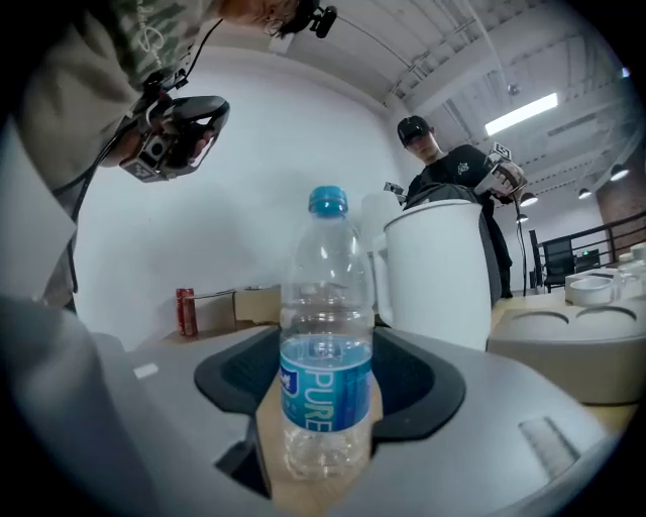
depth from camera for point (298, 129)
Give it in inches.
approx. 28.2 inches

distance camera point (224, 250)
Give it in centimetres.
approx. 47.3 centimetres

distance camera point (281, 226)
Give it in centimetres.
approx. 58.5 centimetres

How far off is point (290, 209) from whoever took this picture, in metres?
approx. 0.615 metres

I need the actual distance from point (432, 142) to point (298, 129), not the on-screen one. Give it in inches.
approx. 28.3 inches

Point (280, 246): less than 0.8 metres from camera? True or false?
true

